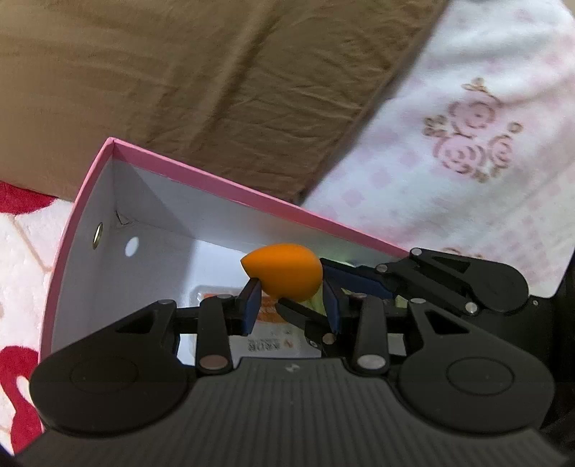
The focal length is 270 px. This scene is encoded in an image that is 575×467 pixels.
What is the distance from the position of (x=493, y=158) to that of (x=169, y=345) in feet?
0.751

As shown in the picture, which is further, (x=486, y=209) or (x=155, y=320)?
(x=486, y=209)

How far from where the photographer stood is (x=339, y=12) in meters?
0.096

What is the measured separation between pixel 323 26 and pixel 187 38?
0.066 m

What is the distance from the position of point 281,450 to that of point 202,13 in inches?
6.26

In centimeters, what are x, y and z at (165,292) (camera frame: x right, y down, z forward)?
(-9.3, 4.9, 18.6)

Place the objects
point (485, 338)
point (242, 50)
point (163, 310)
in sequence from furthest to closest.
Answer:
point (242, 50)
point (163, 310)
point (485, 338)

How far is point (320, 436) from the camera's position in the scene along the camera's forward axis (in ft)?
0.129

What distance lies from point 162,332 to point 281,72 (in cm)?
11.9

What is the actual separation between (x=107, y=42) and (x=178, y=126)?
6.9cm

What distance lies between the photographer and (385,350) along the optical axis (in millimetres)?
65

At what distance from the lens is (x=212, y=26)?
0.325 feet

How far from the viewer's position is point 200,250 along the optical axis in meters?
0.209

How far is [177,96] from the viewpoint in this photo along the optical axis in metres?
0.118

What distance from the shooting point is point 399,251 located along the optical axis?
0.630 ft

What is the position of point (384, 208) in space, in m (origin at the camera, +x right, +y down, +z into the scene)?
(0.075, -0.015, 0.203)

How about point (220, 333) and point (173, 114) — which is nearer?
point (220, 333)

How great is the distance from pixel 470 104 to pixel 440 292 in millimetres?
130

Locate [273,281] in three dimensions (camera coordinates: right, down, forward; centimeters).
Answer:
(-0.9, 3.0, 14.7)

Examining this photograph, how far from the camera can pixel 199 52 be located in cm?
10.6

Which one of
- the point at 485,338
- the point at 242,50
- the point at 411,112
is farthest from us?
the point at 411,112

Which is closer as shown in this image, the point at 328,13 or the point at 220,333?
the point at 220,333

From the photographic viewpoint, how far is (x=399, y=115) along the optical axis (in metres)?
0.165
